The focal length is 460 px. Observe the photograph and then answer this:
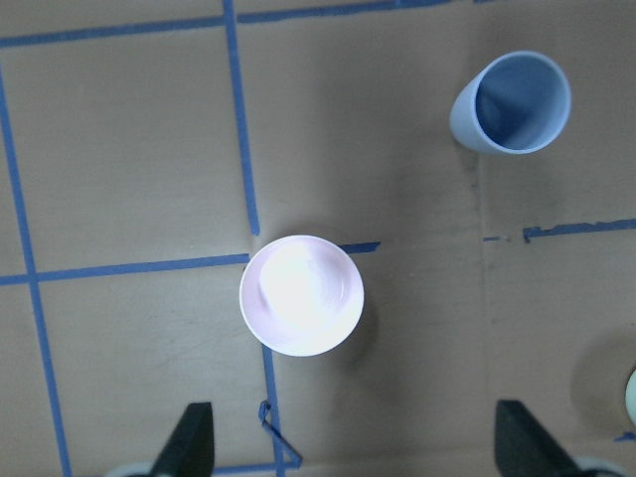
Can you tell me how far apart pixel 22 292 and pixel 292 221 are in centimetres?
29.9

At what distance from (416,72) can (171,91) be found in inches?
9.70

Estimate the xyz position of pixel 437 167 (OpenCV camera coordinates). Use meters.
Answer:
(0.118, -0.072, 0.470)

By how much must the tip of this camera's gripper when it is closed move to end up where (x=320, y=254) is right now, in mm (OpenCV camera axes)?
(-14, -41, 305)

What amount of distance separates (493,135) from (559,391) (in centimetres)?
28.6

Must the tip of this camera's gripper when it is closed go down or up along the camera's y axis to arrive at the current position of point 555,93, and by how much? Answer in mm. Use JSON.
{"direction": "up", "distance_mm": 175}

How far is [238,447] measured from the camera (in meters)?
0.511

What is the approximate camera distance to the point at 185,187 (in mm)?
474

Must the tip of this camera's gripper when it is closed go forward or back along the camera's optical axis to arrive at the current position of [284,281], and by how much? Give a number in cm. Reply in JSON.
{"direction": "forward", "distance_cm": 32.2}

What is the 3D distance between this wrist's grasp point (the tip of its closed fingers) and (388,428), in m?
0.383

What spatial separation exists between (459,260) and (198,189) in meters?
0.282

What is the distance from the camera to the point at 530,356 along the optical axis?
495 millimetres

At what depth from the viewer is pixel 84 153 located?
0.470 meters

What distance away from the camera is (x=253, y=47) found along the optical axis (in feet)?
1.494

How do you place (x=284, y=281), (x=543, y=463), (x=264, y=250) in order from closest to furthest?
(x=543, y=463)
(x=264, y=250)
(x=284, y=281)

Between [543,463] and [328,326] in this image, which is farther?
[328,326]

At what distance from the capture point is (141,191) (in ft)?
1.556

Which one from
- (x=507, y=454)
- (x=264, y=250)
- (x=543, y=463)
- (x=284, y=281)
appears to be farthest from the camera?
(x=284, y=281)

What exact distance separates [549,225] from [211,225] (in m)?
0.351

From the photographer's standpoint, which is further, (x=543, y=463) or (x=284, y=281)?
(x=284, y=281)

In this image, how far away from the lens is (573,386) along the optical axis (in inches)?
19.63

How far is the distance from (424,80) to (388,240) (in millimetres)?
165

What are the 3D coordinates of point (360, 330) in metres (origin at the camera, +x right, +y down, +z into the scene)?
(0.041, 0.099, 0.492)

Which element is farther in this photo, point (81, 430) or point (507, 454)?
point (81, 430)

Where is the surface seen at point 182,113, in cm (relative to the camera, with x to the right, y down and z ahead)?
(-14.1, -12.5, 46.4)

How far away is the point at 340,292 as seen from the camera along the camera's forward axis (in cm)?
47.4

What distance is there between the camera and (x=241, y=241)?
48.1 centimetres
